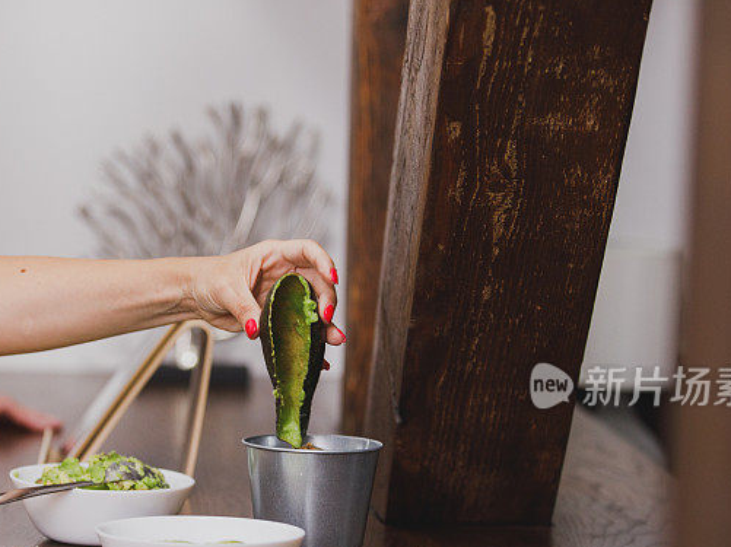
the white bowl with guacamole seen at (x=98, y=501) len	0.4 ft
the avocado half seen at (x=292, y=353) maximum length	0.4 ft
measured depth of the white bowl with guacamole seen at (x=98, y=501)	4.5 ft
